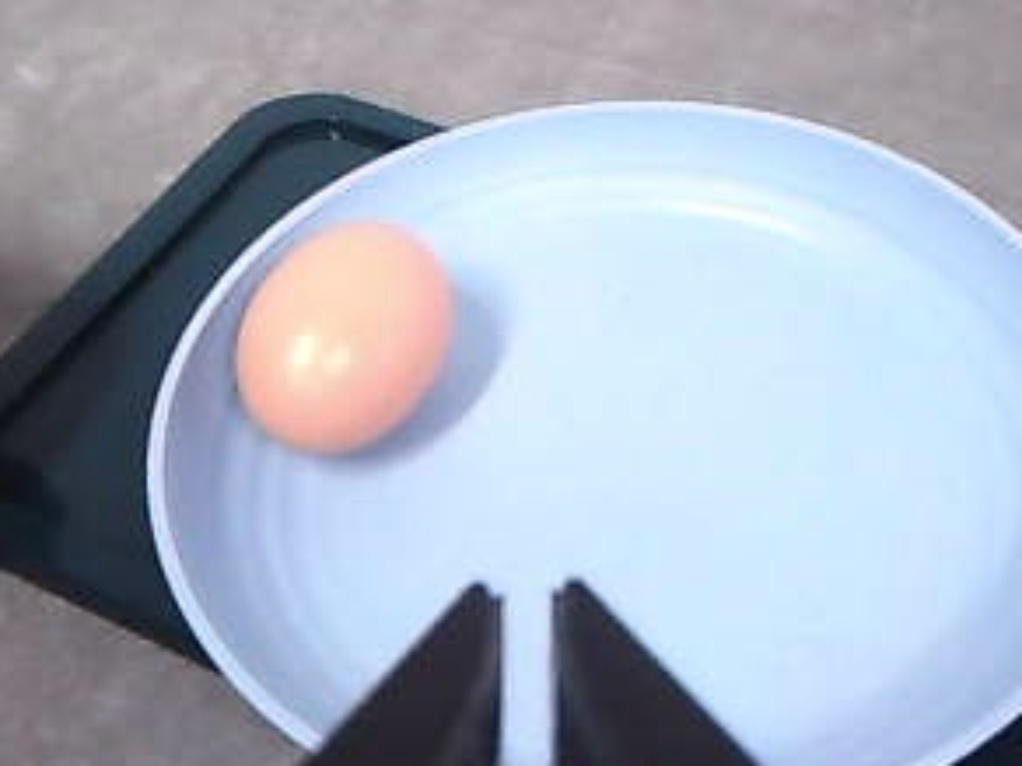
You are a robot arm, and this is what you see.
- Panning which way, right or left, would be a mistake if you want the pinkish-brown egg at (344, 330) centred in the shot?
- right
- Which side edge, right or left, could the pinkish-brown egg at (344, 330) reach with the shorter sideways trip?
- left
